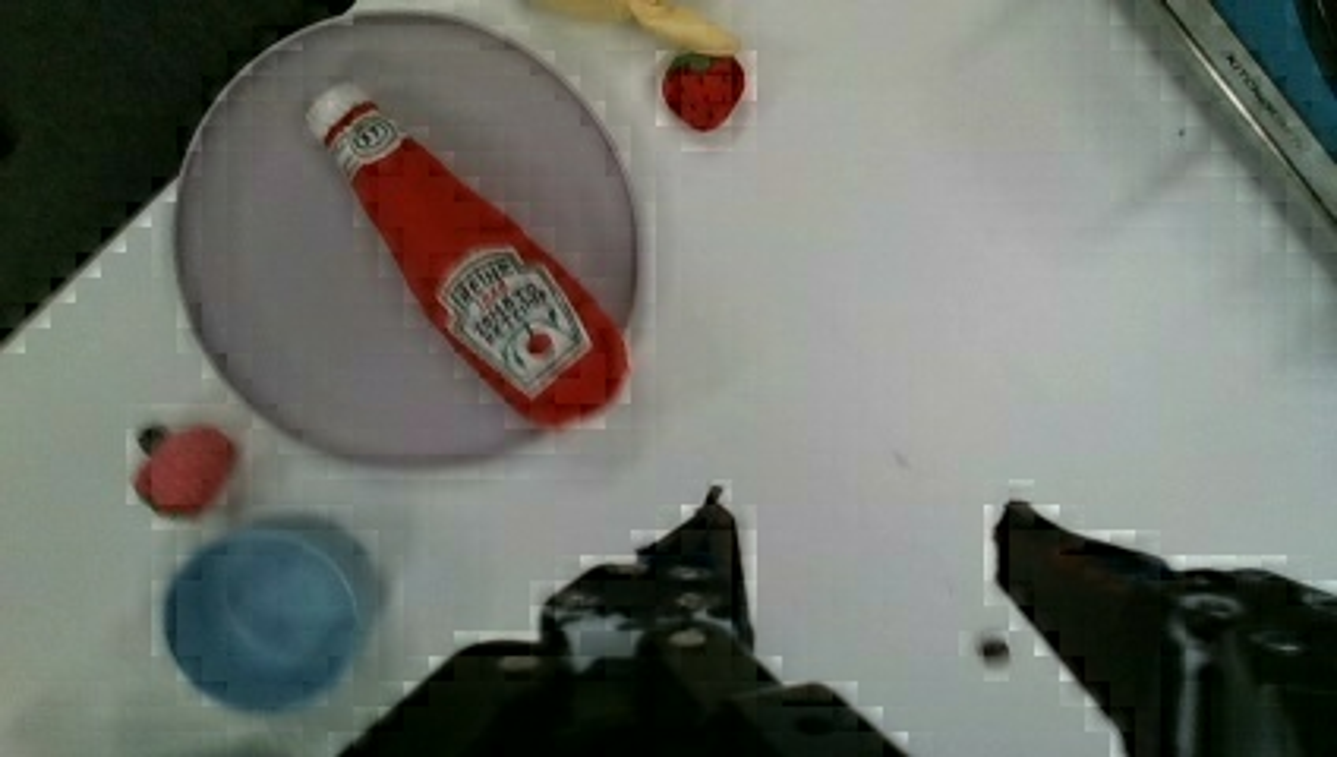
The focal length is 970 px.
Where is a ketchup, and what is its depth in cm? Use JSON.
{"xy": [521, 323], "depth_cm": 45.6}
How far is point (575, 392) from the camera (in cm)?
46.2
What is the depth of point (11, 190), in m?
1.12
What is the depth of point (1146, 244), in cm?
54.7
